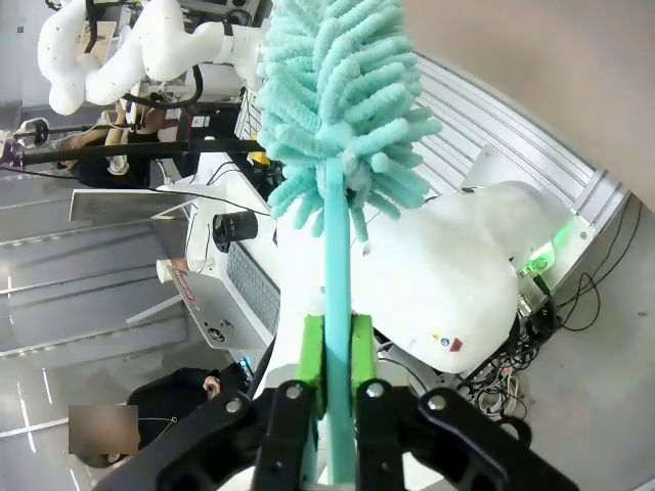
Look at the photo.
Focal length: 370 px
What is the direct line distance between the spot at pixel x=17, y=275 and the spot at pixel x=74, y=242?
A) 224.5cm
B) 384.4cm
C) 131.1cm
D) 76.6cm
D)

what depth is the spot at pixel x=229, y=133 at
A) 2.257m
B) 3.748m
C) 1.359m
A)

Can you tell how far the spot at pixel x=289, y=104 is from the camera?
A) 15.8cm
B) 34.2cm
A)

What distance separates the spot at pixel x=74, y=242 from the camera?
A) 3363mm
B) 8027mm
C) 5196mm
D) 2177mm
A)

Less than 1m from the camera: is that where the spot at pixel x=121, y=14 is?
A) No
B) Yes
A)

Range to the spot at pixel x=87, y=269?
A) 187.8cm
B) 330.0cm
B)

